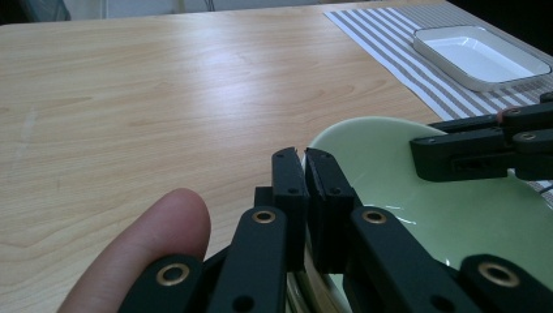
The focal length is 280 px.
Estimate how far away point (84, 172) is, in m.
0.233
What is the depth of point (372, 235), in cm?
6.5
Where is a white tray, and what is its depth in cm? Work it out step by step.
Position in the image: (488, 65)
Opposite edges: (421, 28), (521, 83)
Size in pixels = √((521 − 421)² + (83 − 28)²) = 114 px
Real size ≈ 15.8 cm
Distance = focal length × real size ÷ size in pixels = 280 × 15.8 ÷ 114 = 38.8 cm
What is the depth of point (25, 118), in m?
0.268
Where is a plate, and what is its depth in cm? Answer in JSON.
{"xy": [471, 218], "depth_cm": 16.1}
